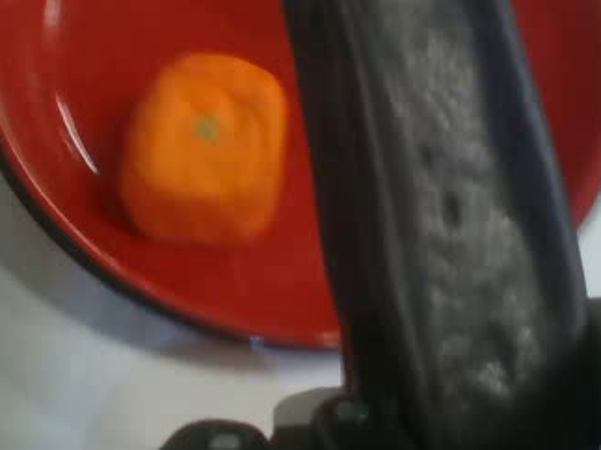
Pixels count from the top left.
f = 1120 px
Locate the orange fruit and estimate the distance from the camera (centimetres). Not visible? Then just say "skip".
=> 207,147, 36 cm
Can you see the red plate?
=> Yep.
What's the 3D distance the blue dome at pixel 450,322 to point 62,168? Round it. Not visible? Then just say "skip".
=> skip
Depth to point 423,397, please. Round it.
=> It's roughly 16 cm from the lens.
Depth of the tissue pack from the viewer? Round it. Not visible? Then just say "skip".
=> skip
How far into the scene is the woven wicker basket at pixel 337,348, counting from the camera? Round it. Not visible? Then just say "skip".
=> skip
